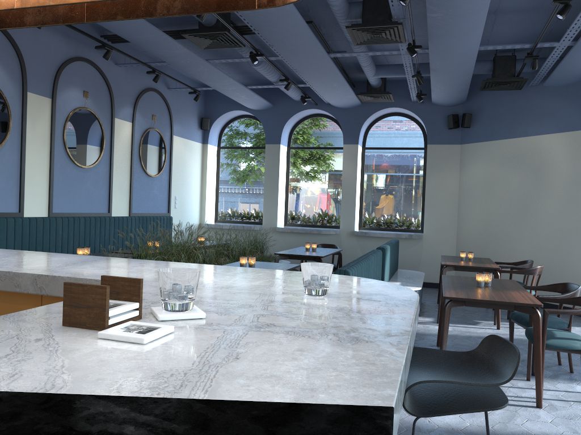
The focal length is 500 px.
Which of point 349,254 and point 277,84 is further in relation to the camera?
point 349,254

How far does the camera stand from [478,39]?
230 inches

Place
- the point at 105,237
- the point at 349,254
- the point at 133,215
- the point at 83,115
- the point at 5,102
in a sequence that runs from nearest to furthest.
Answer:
the point at 5,102, the point at 83,115, the point at 105,237, the point at 133,215, the point at 349,254

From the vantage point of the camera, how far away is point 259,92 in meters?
10.3

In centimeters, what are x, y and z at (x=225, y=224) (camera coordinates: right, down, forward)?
(-133, 15, 1032)

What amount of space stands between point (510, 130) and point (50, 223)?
281 inches

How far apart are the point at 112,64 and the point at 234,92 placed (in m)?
2.09

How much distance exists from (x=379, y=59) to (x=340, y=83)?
2.79 ft

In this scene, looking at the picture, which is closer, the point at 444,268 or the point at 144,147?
the point at 444,268

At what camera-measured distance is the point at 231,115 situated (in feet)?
35.5

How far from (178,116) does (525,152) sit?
6192 millimetres

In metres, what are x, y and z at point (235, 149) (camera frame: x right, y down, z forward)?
(-1.20, -1.49, 11.04)

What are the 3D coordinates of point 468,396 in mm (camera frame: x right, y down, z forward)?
(591, 595, 1667)

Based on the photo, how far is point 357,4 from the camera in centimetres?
568

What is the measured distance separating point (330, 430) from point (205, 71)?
24.0ft

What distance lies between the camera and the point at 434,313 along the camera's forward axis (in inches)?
276

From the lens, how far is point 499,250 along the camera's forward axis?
8.46 meters

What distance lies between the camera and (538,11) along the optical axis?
6.10 metres

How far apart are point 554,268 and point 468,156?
252cm

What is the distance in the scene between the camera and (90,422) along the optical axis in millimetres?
830

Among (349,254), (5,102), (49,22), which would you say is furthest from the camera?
(349,254)

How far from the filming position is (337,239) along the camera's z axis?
9899mm

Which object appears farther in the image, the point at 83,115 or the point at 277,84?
the point at 277,84
